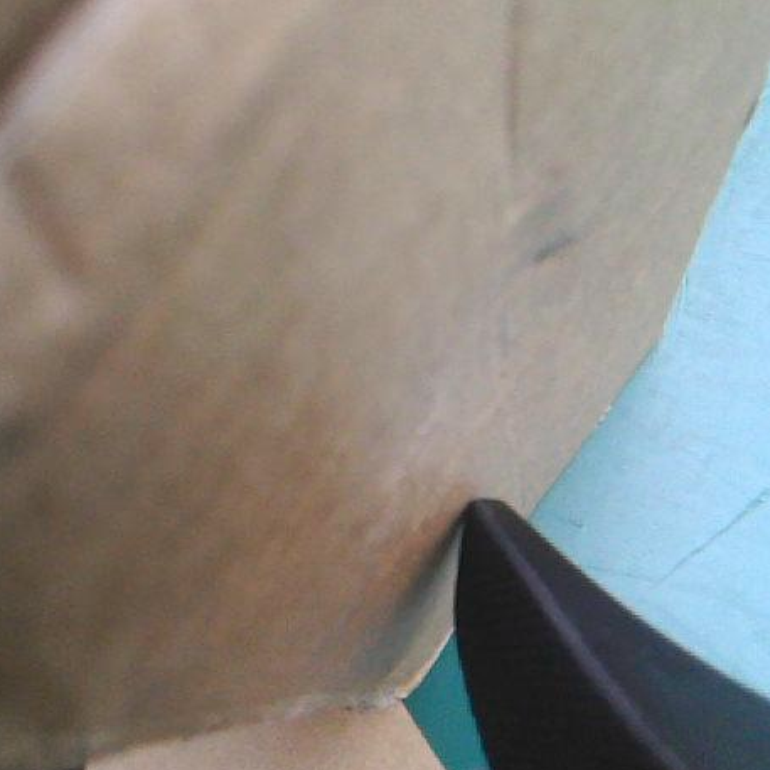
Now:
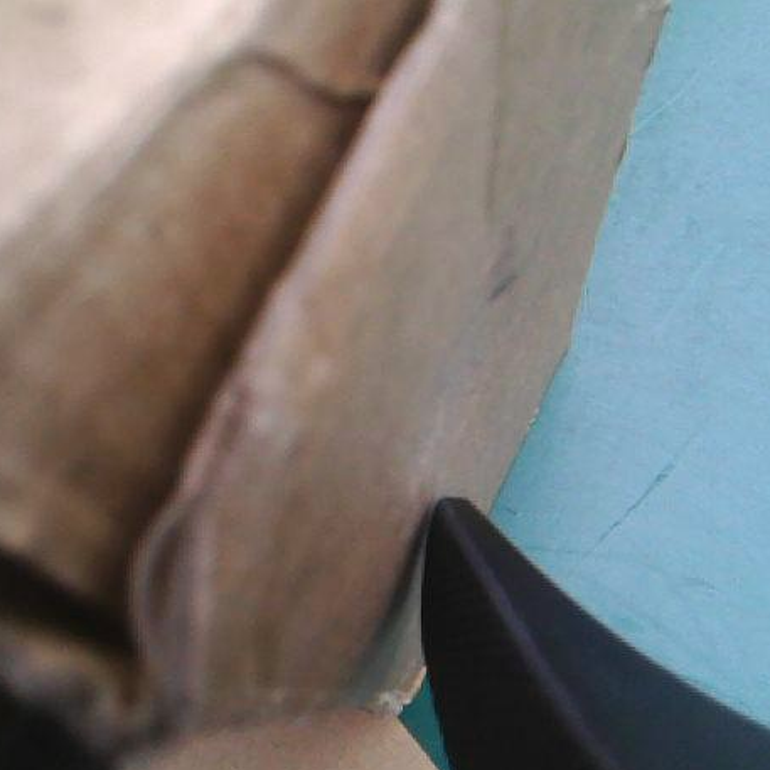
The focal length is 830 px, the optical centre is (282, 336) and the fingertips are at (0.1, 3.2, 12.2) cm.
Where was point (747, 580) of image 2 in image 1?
out of view
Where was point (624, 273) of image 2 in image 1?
[733, 262]
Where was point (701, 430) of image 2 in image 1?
out of view
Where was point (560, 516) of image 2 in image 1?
[630, 534]
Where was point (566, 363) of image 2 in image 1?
[654, 360]
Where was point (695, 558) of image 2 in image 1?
out of view
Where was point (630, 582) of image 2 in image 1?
[709, 618]
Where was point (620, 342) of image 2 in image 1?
[722, 342]
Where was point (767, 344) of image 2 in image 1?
out of view
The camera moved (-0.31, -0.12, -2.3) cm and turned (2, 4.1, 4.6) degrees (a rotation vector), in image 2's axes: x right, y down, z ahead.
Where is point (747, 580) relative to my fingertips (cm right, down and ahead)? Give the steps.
Same point in image 1: out of view, so can't triangulate
Estimated depth: about 19.5 cm
Right of the camera = (x - centre x) * depth / focal length = (747 - 282) * 19.5 / 830 = 10.9 cm
Down from the camera = (y - centre y) * depth / focal length = (580 - 336) * 19.5 / 830 = 5.7 cm
From the fingertips = (right, down, depth) - fingertips = (10.9, 5.7, 19.5) - (0.1, 3.2, 12.2) = (10.8, 2.5, 7.3) cm
Would the fingertips close on that exact spot? no
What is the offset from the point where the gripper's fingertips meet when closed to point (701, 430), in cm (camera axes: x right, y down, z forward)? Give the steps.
Same point in image 1: out of view, so can't triangulate
Estimated depth: about 21.0 cm
Right of the camera = (x - centre x) * depth / focal length = (701 - 282) * 21.0 / 830 = 10.6 cm
Down from the camera = (y - centre y) * depth / focal length = (430 - 336) * 21.0 / 830 = 2.4 cm
From the fingertips = (right, down, depth) - fingertips = (10.6, 2.4, 21.0) - (0.1, 3.2, 12.2) = (10.5, -0.8, 8.8) cm
Would the fingertips close on that exact spot? no
